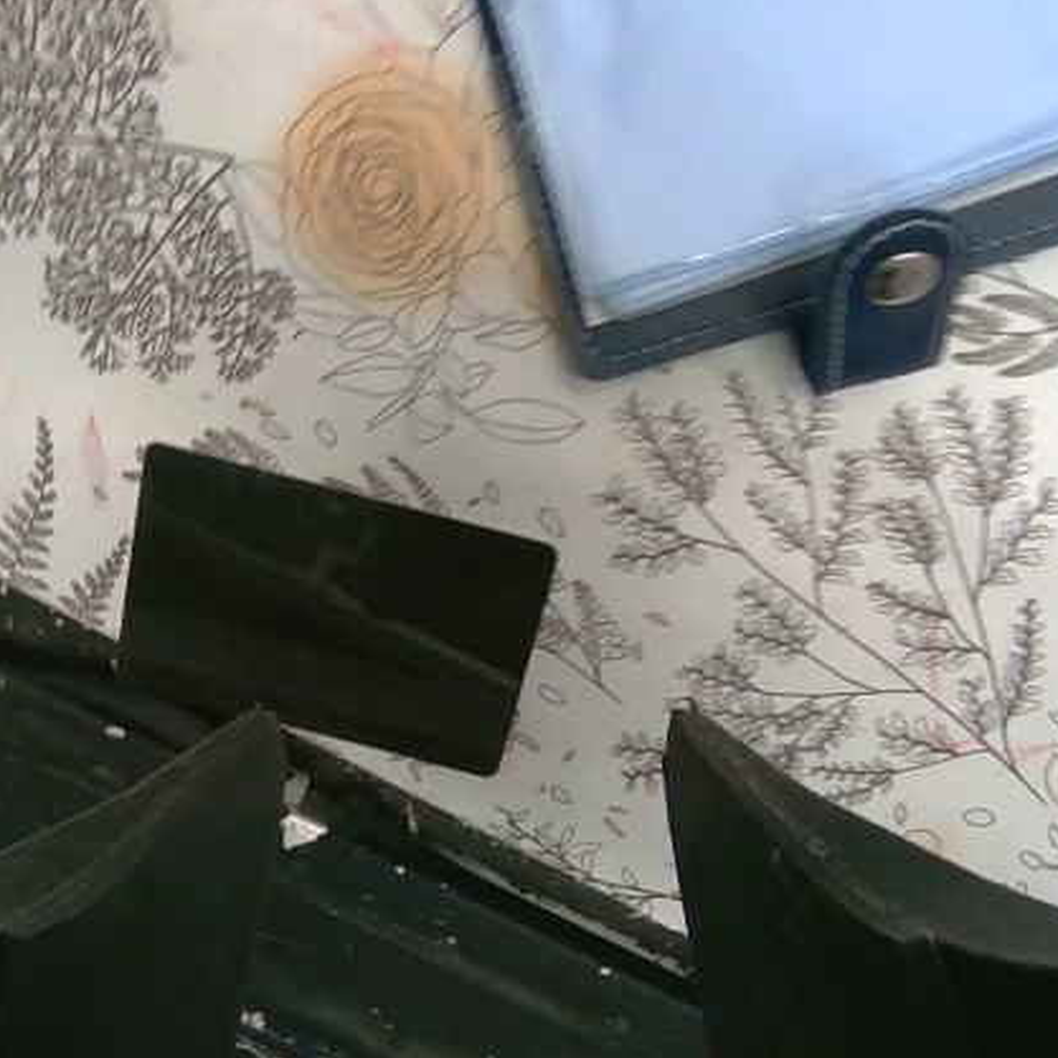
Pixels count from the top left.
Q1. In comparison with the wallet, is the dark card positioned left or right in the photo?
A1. Left.

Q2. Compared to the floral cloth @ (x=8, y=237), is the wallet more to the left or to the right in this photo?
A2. Right.

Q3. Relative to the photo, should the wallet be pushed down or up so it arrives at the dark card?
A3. Down.

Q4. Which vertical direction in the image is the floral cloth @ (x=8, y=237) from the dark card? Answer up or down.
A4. Up.

